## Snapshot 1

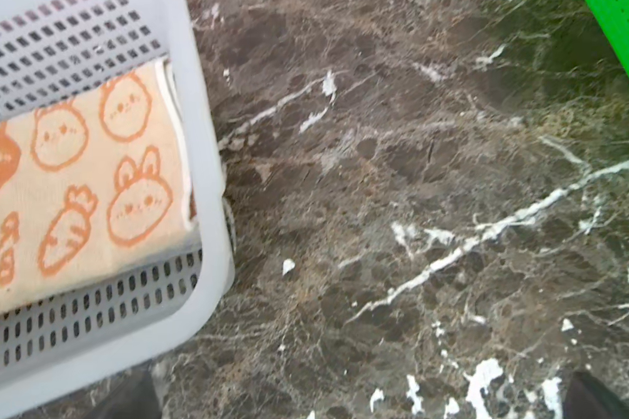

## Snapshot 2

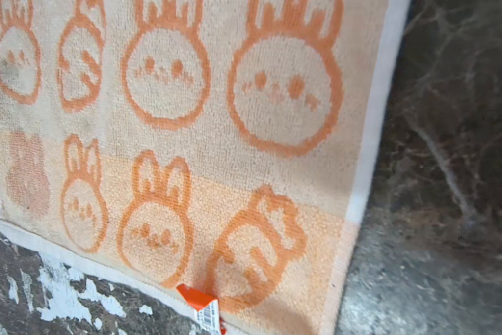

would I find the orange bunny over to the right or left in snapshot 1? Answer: left
